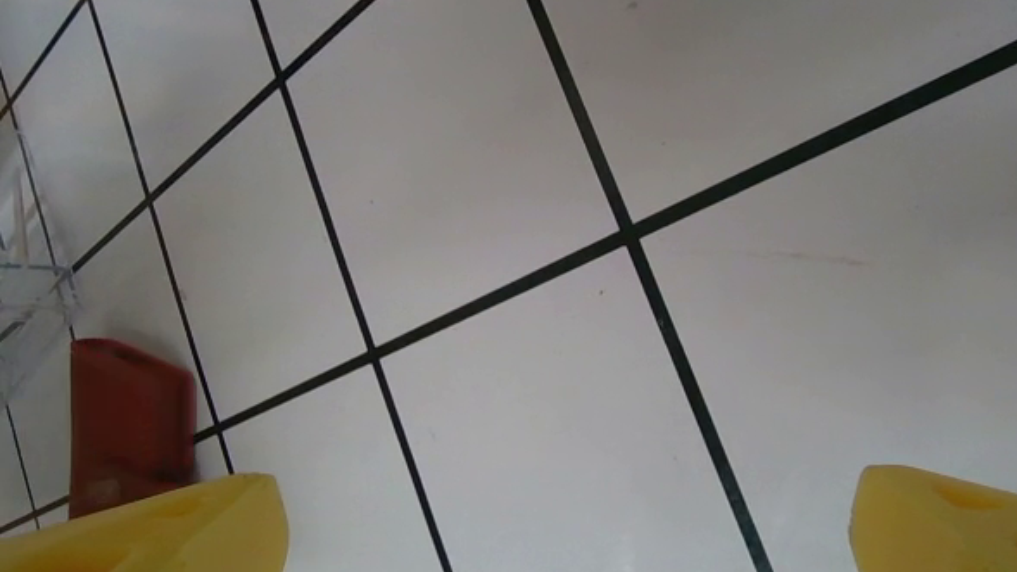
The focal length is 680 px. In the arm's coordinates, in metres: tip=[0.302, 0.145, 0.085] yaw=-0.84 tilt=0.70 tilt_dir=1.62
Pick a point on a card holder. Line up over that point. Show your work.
Card holder: pixel (125, 420)
Spot straight below the gripper: (744, 390)
Error right in the picture: about -0.260 m
Error up in the picture: about -0.041 m
Picture right, in the arm's axes = (cos(yaw), sin(yaw)) = (cos(-0.84), sin(-0.84)) = (0.667, -0.745)
Picture up, in the arm's axes = (-sin(yaw), cos(yaw)) = (0.745, 0.667)
Move = error right * picture right + error up * picture up = -0.260 * (0.667, -0.745) + (-0.041) * (0.745, 0.667) = (-0.204, 0.166) m
New position = tip + move = (0.302, 0.145) + (-0.204, 0.166) = (0.098, 0.311) m
Length of the move = sqrt((-0.204)^2 + 0.166^2) = 0.263 m
Lined up before the move (within 0.02 m)? 0.263 >= 0.02, so no
